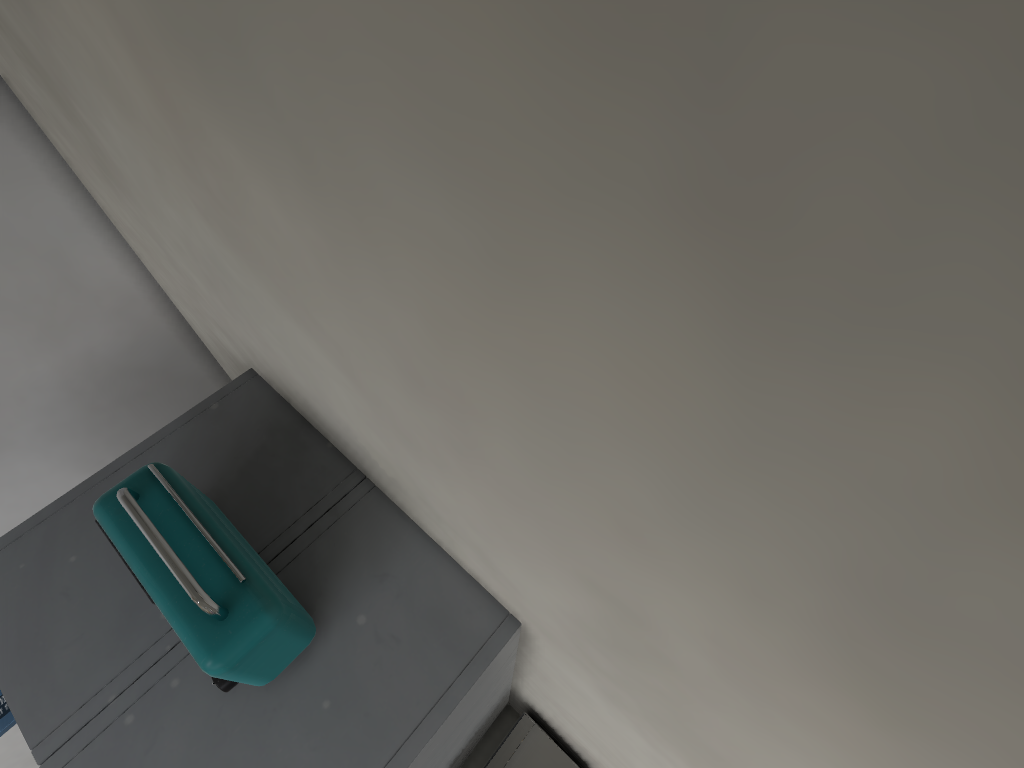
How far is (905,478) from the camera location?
12.2cm

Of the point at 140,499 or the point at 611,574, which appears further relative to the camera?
the point at 140,499

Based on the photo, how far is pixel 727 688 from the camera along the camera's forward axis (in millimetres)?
291

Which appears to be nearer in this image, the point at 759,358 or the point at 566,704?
the point at 759,358

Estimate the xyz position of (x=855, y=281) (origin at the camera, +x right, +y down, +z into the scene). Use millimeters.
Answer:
(69, -21, 101)

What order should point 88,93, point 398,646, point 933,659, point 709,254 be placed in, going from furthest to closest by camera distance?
point 398,646 → point 88,93 → point 933,659 → point 709,254

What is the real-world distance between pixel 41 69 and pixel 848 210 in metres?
0.712

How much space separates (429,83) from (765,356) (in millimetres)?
121

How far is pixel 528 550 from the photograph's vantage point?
1.295ft

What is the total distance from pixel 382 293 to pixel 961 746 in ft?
0.982

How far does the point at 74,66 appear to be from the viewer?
40.3 centimetres

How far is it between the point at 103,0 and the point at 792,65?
1.196 ft

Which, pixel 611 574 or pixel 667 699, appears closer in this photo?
pixel 611 574

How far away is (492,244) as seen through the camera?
0.176 m

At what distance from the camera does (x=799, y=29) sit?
0.270ft

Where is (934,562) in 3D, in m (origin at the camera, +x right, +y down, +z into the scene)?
(0.111, 0.047, 0.132)

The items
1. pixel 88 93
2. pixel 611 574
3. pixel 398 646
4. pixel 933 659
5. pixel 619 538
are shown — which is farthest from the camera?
pixel 398 646

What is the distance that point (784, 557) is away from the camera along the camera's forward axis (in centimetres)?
17.5

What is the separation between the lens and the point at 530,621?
22.89 inches

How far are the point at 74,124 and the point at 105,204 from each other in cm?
29.6

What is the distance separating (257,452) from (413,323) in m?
0.607

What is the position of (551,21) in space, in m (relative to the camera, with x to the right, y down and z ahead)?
(0.009, -0.079, 0.110)

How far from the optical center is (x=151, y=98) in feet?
1.064
